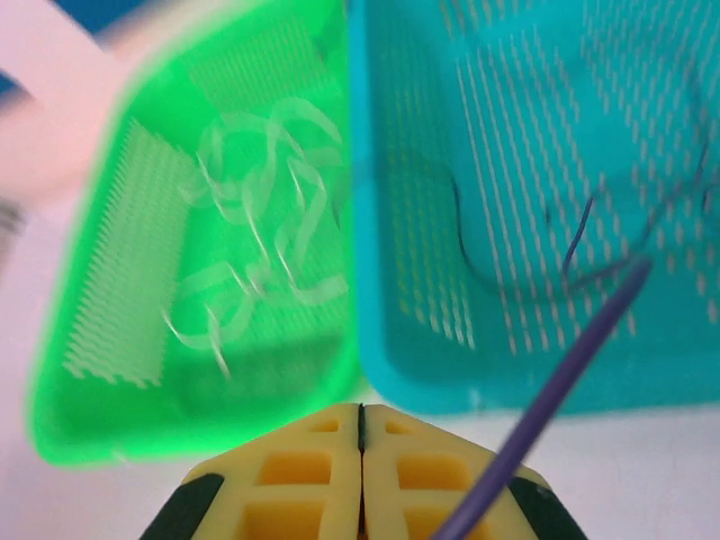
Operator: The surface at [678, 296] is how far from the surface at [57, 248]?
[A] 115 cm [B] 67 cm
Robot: B
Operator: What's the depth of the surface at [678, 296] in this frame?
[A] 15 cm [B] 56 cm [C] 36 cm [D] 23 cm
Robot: D
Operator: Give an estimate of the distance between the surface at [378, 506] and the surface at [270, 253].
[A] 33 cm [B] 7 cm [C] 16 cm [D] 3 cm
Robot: A
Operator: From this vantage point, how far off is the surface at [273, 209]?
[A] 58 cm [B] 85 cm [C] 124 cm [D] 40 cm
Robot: D
